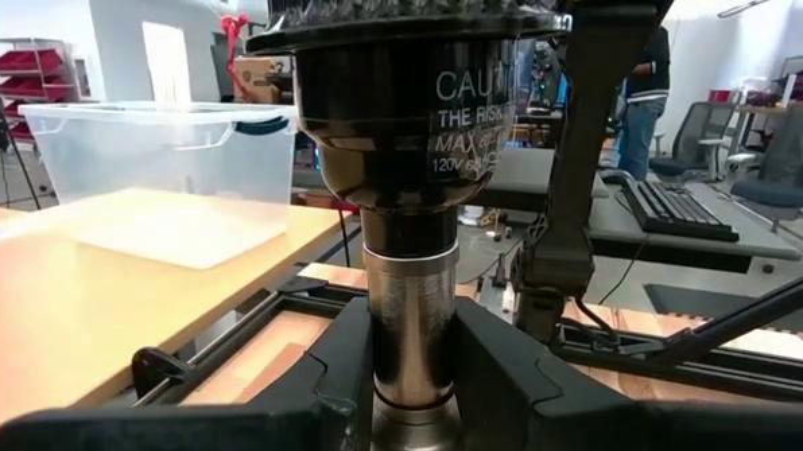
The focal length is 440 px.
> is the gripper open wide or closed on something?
the gripper is closed on a shiny metal neck.
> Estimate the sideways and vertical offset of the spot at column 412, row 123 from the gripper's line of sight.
4 millimeters to the left; 50 millimeters up
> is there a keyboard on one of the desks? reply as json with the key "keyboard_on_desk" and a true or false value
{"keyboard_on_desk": true}
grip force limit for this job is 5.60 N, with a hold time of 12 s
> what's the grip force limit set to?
5.60 N
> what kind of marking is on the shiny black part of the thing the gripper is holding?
printed warning text
